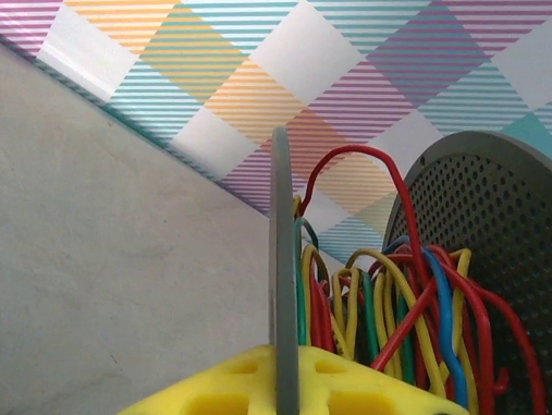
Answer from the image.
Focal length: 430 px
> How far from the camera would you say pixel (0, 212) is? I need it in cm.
Around 38.3 centimetres
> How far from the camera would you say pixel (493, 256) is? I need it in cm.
Around 13.6 centimetres
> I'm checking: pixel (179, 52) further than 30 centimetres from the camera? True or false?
True
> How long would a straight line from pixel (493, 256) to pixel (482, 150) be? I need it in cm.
Around 3.4 centimetres
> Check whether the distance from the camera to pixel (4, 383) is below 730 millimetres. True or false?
True
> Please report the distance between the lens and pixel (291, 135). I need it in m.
Around 0.528 metres
